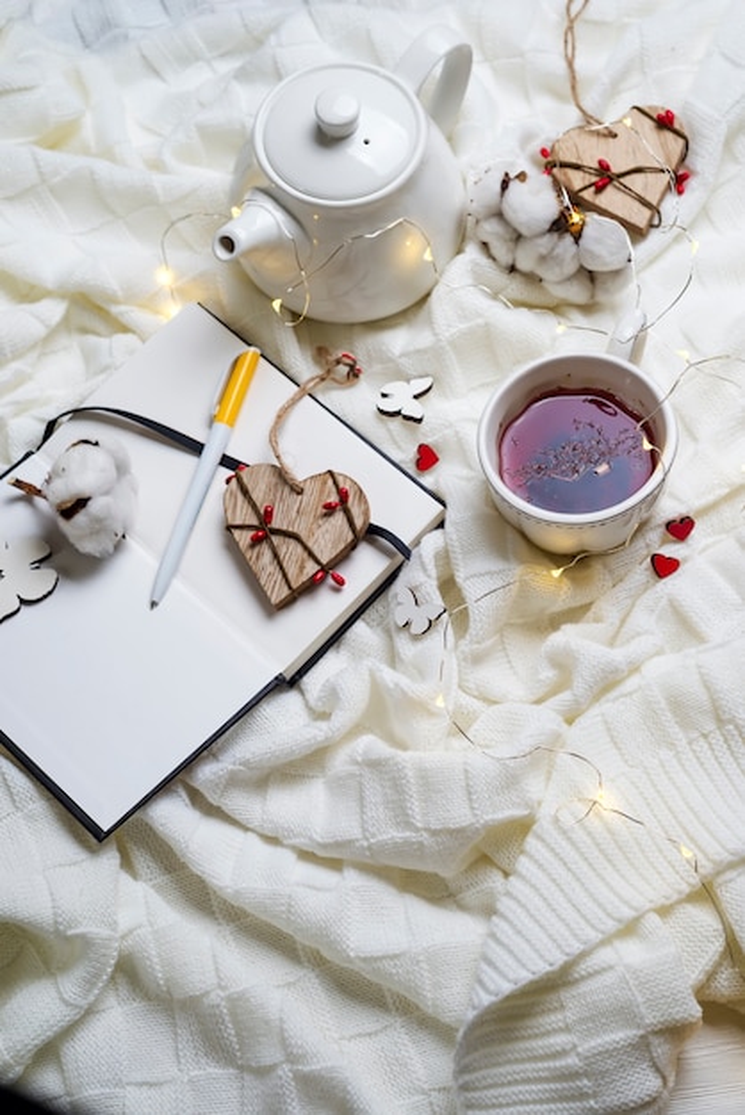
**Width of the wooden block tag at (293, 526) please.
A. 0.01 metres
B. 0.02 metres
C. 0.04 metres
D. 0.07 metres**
D.

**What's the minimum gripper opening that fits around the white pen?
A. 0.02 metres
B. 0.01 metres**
B.

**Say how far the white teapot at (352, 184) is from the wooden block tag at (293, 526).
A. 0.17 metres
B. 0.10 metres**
A.

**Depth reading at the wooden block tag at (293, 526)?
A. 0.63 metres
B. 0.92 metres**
B.

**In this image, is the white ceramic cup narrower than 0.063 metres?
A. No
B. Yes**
A.

